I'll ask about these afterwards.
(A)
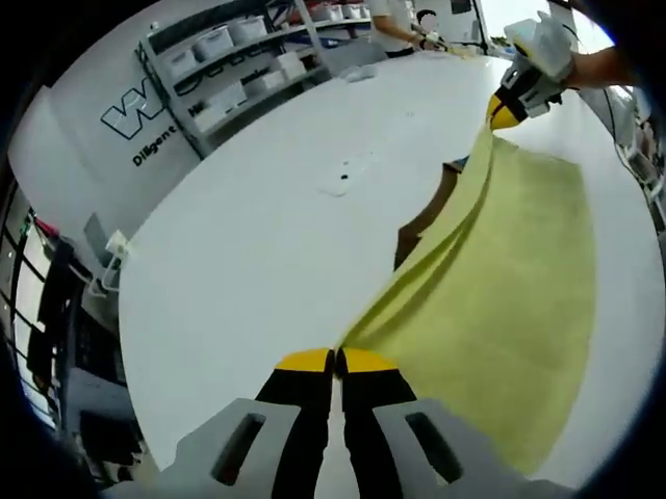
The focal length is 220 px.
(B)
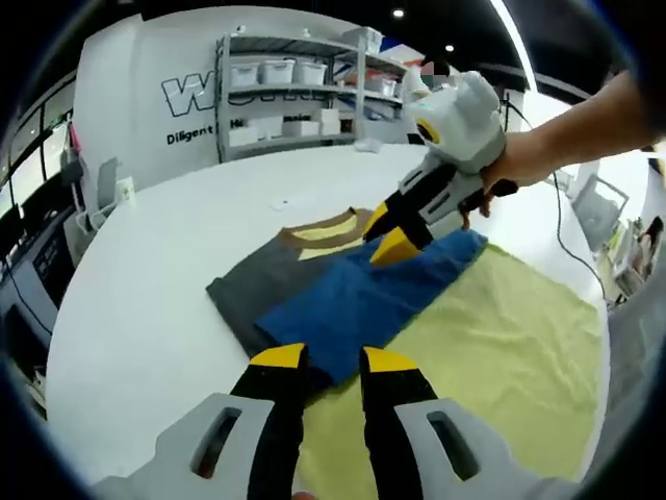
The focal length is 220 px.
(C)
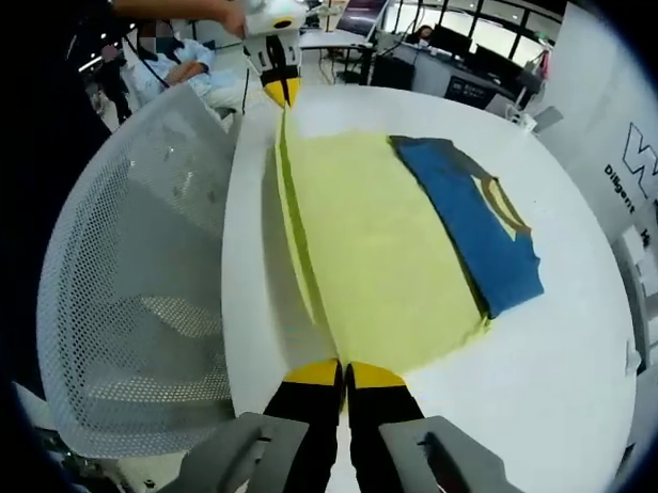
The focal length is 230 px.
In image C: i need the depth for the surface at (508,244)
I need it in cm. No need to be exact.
26 cm or so.
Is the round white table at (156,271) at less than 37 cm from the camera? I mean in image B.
Yes.
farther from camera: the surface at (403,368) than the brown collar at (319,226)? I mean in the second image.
No.
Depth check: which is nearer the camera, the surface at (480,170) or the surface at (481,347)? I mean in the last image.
Going with the surface at (481,347).
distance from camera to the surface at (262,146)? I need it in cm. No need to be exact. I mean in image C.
Estimated at 34 cm.
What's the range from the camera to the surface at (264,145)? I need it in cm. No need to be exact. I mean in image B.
It's about 183 cm away.
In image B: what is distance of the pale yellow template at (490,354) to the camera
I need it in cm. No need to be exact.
Depth: 14 cm.
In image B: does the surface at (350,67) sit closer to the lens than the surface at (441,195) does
No.
